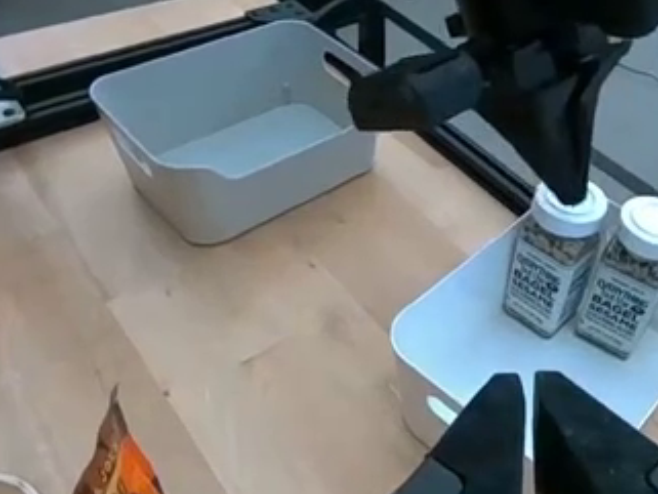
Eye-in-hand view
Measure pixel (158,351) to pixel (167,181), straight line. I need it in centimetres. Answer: Approximately 11.7 cm.
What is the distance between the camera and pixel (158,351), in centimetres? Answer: That's 45.9 cm.
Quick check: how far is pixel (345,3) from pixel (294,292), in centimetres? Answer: Close to 37.0 cm.
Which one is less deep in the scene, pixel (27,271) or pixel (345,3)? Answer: That would be pixel (27,271).
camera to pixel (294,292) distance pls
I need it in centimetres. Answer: It's 49.1 cm away.
